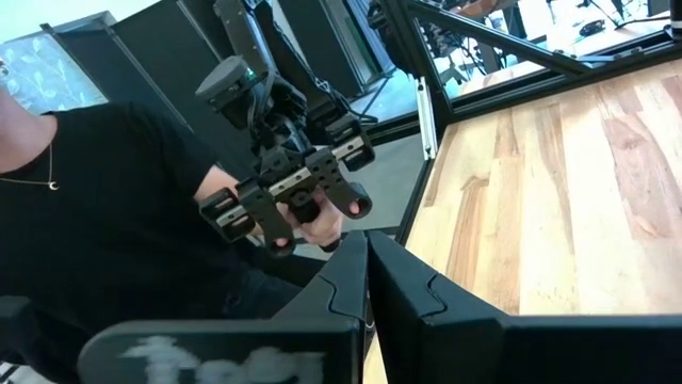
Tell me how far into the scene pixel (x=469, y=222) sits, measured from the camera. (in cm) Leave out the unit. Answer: 43.2
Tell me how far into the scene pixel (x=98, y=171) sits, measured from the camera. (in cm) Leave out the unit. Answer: 58.3
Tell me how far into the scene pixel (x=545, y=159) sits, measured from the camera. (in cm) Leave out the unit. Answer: 45.2
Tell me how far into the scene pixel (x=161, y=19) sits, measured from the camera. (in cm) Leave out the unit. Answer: 266.5
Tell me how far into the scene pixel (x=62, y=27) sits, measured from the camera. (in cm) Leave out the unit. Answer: 198.9
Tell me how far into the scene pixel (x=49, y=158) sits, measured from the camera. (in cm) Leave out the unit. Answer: 54.6
